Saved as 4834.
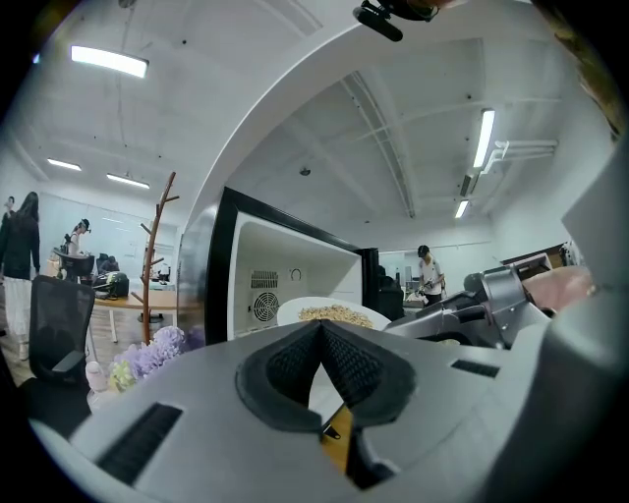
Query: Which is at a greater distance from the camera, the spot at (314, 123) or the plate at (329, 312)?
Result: the spot at (314, 123)
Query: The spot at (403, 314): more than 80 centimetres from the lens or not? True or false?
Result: true
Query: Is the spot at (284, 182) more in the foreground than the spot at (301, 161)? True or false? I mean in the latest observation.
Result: false
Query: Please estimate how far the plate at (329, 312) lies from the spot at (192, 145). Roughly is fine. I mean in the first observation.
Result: 333 centimetres
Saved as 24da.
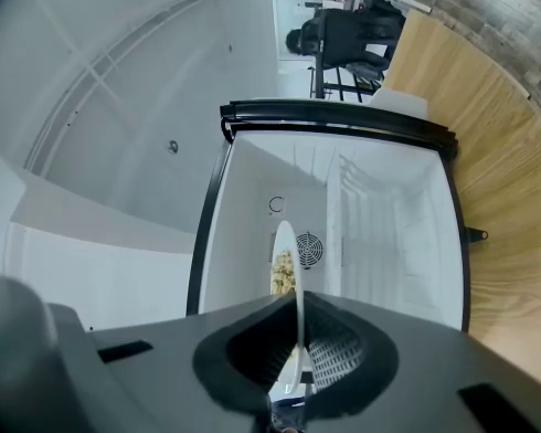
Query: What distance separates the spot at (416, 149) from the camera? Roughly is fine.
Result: 23 centimetres
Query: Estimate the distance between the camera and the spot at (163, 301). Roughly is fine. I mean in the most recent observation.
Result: 252 centimetres
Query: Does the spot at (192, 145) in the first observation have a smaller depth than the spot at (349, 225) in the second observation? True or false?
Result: false
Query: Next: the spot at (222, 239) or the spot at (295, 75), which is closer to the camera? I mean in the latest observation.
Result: the spot at (222, 239)
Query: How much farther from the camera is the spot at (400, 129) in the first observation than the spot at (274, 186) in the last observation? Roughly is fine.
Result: 126 centimetres
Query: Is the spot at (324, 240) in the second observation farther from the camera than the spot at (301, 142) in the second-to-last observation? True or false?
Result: false
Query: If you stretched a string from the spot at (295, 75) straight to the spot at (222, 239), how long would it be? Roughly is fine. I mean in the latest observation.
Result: 507 centimetres
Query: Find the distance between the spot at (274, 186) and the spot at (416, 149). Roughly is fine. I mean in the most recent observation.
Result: 35 centimetres
